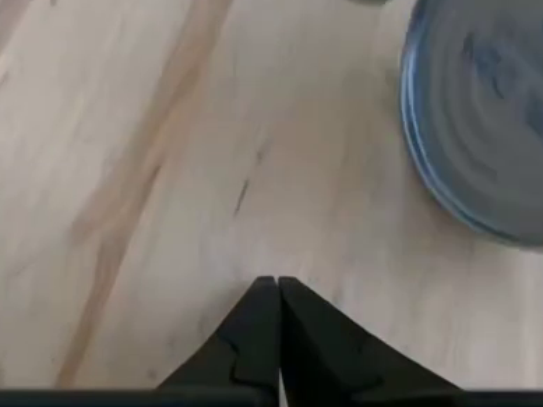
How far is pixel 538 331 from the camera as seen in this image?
0.439 ft

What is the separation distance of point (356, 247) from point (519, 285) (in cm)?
5.3

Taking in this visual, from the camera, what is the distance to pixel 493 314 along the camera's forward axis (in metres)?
0.13

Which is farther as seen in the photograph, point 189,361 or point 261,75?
point 261,75

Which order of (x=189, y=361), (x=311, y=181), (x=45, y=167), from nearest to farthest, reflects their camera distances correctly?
(x=189, y=361), (x=45, y=167), (x=311, y=181)

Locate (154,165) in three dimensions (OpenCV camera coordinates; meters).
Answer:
(-0.029, -0.009, 0.110)

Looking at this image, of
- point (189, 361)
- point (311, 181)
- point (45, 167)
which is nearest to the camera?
point (189, 361)

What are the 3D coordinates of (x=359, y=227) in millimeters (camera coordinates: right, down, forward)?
(23, 7, 123)

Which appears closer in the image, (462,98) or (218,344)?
(218,344)

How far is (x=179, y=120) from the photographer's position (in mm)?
115

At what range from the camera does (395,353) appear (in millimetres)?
68

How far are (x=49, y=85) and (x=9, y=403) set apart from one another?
0.09 metres

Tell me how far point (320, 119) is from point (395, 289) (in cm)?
5.1

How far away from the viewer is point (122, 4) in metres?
0.12

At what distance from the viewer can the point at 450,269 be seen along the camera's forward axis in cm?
12.9

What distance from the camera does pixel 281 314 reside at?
0.274 feet

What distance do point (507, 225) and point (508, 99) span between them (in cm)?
2.8

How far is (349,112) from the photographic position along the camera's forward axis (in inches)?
5.23

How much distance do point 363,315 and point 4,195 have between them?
0.09 metres

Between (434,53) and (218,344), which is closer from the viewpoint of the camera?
(218,344)

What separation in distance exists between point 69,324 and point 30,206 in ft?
0.09

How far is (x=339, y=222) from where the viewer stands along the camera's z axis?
0.12 metres

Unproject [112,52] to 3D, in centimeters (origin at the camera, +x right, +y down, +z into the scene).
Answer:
(-4.1, -3.9, 11.4)
